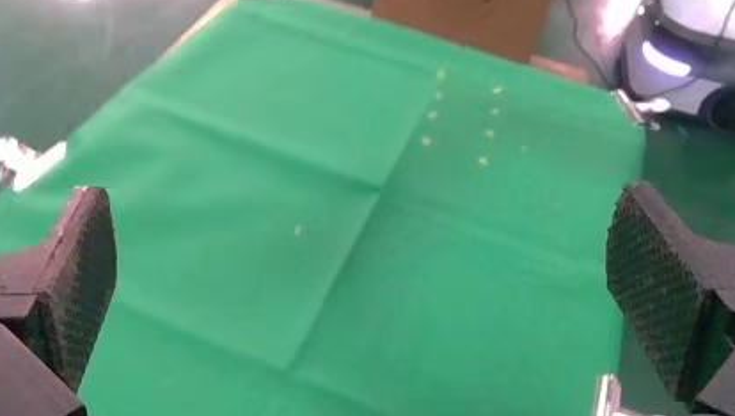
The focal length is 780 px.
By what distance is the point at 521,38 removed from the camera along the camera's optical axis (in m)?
1.941

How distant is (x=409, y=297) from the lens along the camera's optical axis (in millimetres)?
738

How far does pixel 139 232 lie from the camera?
0.729 metres

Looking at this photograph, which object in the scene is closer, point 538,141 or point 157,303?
point 157,303

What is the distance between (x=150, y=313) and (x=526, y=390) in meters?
0.332

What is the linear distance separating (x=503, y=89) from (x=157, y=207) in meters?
0.523

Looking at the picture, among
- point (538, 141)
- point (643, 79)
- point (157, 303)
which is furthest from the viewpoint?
point (643, 79)

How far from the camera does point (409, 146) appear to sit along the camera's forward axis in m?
0.923

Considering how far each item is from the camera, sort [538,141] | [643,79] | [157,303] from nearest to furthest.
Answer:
1. [157,303]
2. [538,141]
3. [643,79]

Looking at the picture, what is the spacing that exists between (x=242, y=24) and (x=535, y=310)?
57.0 cm

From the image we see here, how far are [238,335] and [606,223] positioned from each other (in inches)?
17.77

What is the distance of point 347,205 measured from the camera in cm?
82.0

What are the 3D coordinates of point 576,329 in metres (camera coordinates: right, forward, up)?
(0.196, 0.753, -0.114)

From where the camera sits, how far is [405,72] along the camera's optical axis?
1.046m

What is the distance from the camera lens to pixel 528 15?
1899 millimetres

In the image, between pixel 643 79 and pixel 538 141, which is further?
pixel 643 79

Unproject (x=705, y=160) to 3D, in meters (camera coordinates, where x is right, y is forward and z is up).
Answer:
(1.031, 2.435, 0.148)

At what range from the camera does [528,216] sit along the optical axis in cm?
86.8

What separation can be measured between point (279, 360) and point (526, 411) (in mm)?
212

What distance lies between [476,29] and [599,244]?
1192mm

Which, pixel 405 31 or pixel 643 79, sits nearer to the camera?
pixel 405 31

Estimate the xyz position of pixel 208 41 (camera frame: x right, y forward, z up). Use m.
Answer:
(-0.212, 1.007, 0.221)

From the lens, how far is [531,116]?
1028mm
